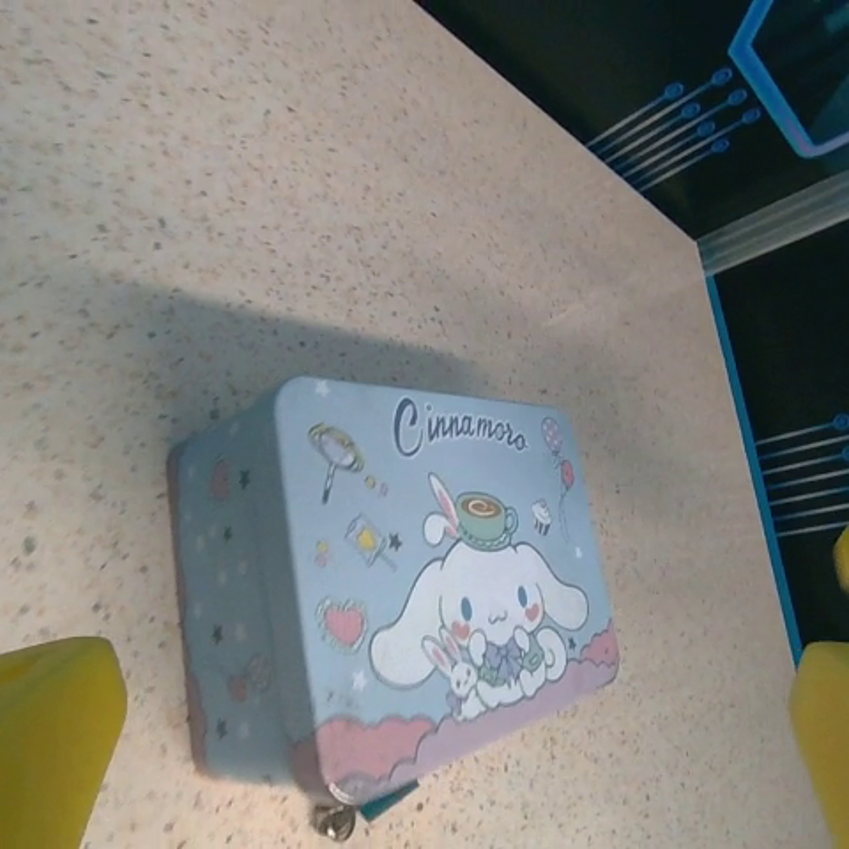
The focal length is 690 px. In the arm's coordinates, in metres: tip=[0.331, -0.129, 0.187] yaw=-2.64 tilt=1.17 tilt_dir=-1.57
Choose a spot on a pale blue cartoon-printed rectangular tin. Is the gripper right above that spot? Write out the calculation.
Pale blue cartoon-printed rectangular tin: pixel (393, 591)
Spot straight below the gripper: (6, 719)
Gap right in the picture ≈ 0.081 m
Gap up in the picture ≈ 0.040 m
Picture right, in the arm's axes = (cos(yaw), sin(yaw)) = (cos(-2.64), sin(-2.64)) = (-0.877, -0.481)
Picture up, in the arm's axes = (-sin(yaw), cos(yaw)) = (0.481, -0.877)
Move = gap right × picture right + gap up × picture up = 0.081 × (-0.877, -0.481) + 0.040 × (0.481, -0.877) = (-0.052, -0.074) m
Goal = tip + move = (0.331, -0.129) + (-0.052, -0.074) = (0.279, -0.203) m
Distance to move = √((-0.052)² + (-0.074)²) = 0.090 m
Lined up (within 0.02 m)? 0.090 ≥ 0.02, so no
